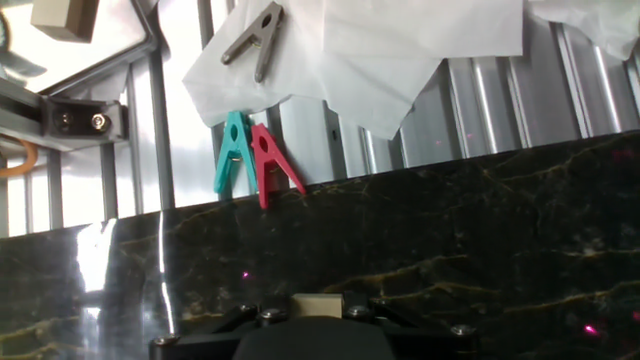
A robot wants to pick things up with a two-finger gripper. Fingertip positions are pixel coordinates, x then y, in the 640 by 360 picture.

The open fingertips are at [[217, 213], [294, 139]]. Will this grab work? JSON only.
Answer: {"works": true}

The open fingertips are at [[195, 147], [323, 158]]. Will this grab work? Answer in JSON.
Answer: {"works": true}

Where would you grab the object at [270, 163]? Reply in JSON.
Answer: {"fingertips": [[216, 215], [293, 134]]}

